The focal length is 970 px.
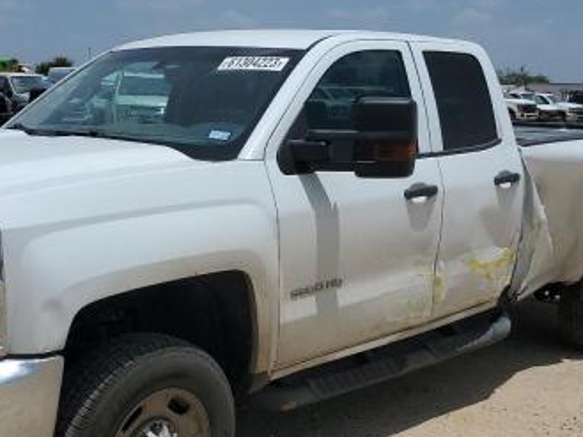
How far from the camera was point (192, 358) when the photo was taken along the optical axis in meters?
3.45

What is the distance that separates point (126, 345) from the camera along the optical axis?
3344mm

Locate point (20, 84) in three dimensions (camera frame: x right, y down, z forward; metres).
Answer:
(-7.37, -3.67, 26.18)

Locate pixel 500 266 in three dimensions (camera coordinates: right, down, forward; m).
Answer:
(1.08, 0.25, 5.19)

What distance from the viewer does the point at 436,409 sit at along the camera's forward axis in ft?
17.4

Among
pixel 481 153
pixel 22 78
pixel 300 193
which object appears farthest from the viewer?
pixel 22 78

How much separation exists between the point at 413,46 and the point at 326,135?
116 centimetres

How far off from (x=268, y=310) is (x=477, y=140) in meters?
1.82

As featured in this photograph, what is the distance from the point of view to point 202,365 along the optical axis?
11.4 ft

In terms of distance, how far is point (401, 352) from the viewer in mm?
4718

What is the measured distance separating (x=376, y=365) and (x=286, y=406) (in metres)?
0.67

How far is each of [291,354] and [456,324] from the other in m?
1.56

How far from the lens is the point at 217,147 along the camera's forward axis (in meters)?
3.75

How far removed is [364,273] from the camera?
4207 mm

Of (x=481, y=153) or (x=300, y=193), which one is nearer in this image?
(x=300, y=193)

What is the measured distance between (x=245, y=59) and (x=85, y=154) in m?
1.03

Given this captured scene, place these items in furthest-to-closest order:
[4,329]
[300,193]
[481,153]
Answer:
[481,153] > [300,193] > [4,329]

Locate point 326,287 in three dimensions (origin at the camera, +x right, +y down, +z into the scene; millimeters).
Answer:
(144, 285, 4026)

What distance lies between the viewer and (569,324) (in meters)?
6.40

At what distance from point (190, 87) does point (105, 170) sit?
1.01 meters

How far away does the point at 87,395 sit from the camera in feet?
10.3

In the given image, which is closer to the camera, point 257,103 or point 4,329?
point 4,329

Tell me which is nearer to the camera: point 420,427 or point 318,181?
point 318,181
